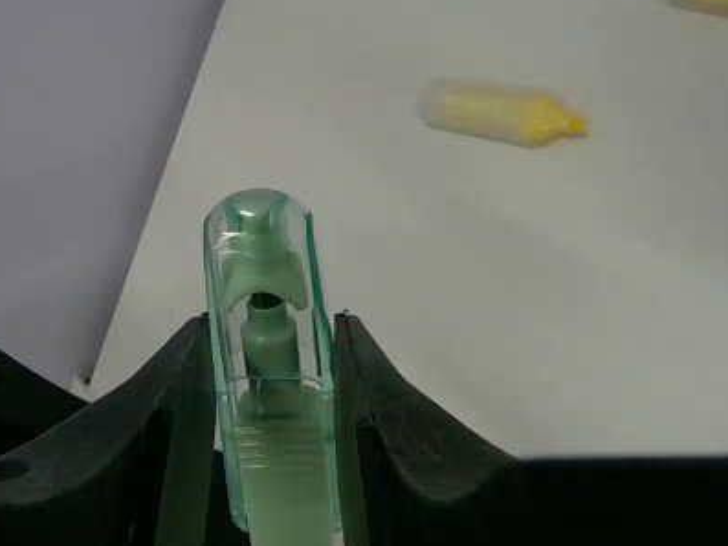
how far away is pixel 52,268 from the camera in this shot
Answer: 643 millimeters.
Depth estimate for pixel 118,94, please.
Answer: 615 millimeters.
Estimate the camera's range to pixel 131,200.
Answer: 661 millimeters.
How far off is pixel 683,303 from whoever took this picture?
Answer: 286 millimeters.
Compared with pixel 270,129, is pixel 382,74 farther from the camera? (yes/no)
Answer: No.
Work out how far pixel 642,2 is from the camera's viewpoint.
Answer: 319 millimeters.
